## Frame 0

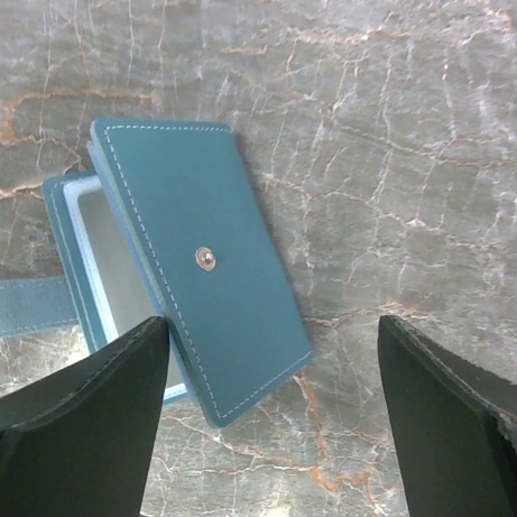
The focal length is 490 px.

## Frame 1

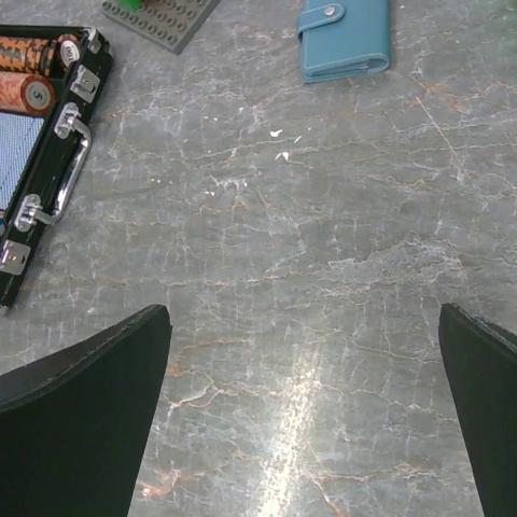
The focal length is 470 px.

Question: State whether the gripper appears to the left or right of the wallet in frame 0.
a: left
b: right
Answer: b

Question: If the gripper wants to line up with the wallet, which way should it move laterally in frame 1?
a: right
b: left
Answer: a

